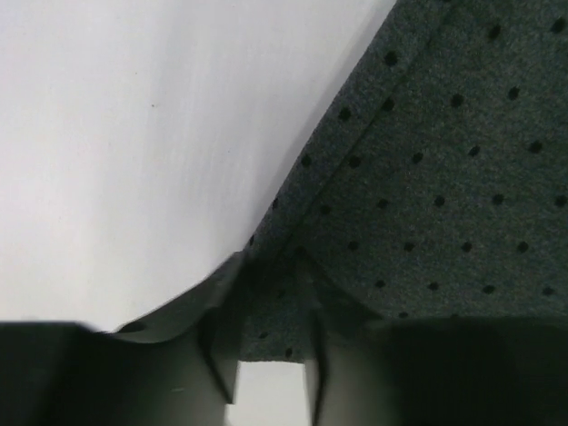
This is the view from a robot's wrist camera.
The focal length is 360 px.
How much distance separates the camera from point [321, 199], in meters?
0.140 m.
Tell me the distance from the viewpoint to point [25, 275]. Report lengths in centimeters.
18.7 cm.
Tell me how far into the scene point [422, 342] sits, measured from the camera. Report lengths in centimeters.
3.1 cm.
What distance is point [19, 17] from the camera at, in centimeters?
13.3 cm.
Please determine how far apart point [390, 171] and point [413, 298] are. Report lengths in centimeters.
6.0 cm.
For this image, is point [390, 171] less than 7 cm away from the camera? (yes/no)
No.
